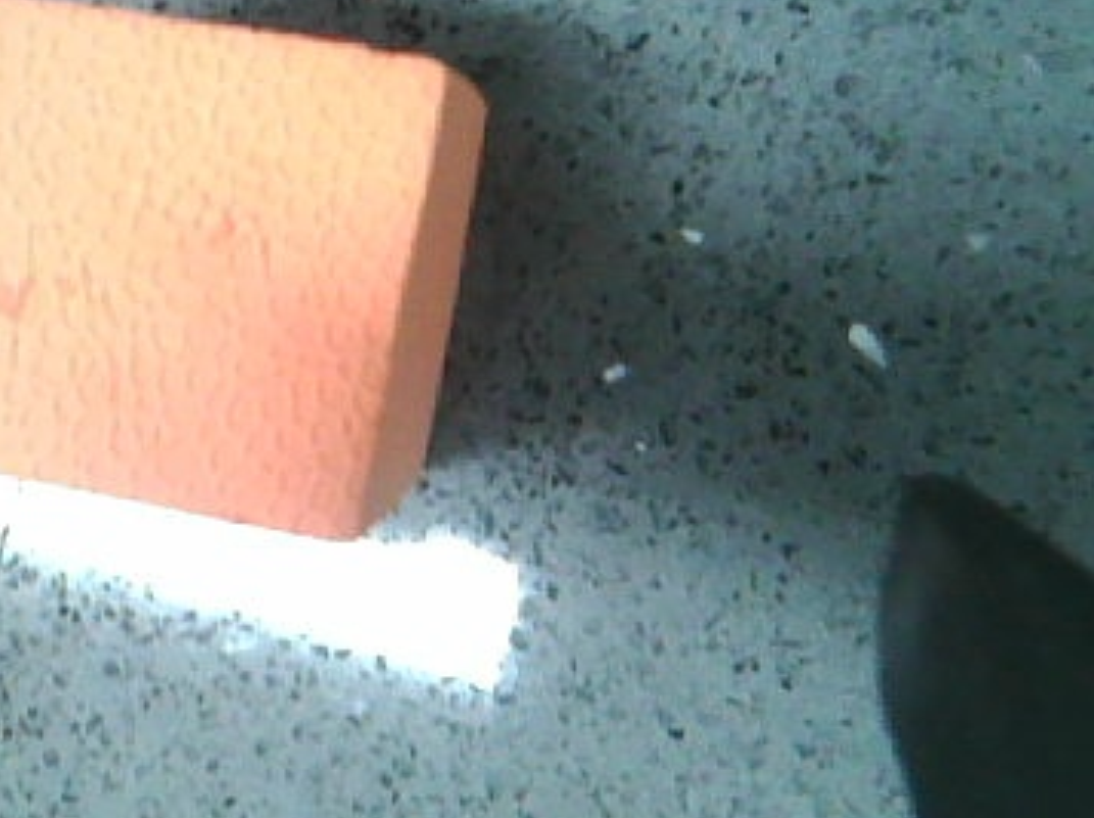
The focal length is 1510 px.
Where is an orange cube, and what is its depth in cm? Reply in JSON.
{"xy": [203, 228], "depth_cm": 18.2}
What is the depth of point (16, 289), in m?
0.185
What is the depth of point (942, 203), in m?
0.230
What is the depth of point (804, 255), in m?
0.232
